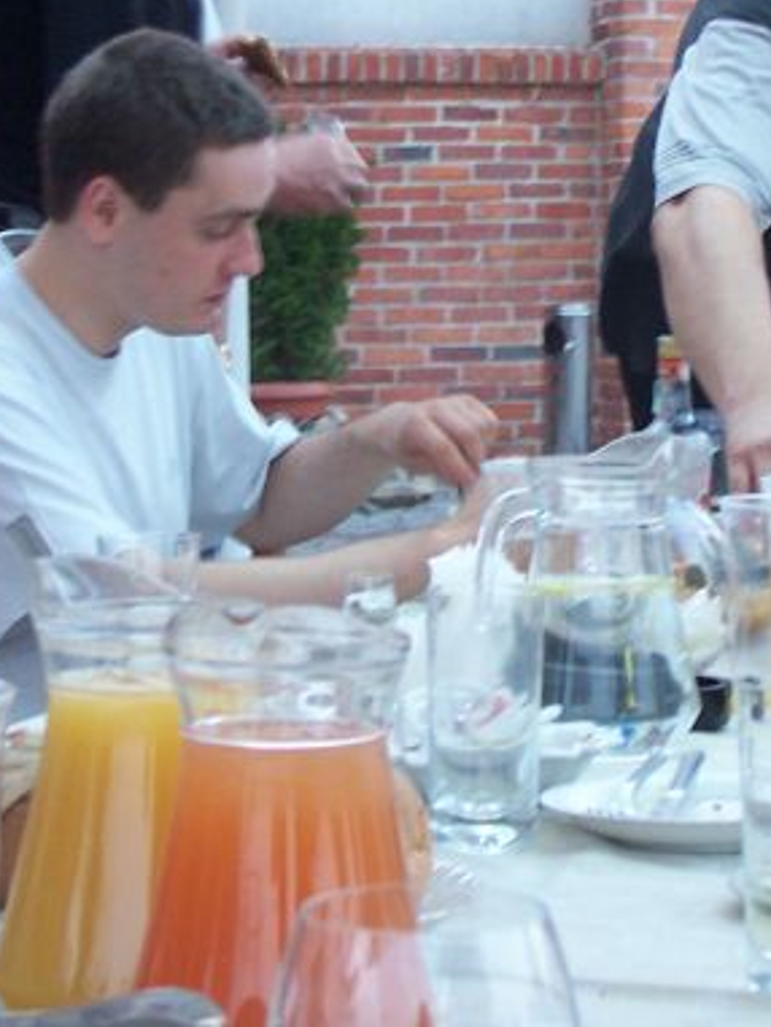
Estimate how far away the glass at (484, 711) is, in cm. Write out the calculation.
Edge pixels: (484, 579), (484, 849)
Real size ≈ 15.2 cm
Size in pixels = 849 - 579 = 270 px
Focal length ≈ 3670 px
Distance from the camera = focal length * real size / size in pixels = 3670 * 15.2 / 270 = 206.6 cm
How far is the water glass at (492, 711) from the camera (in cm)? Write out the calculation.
Edge pixels: (495, 574), (493, 850)
Real size ≈ 15.5 cm
Size in pixels = sqrt((495 - 493)^2 + (850 - 574)^2) = 276 px
Distance from the camera = focal length * real size / size in pixels = 3670 * 15.5 / 276 = 206.1 cm
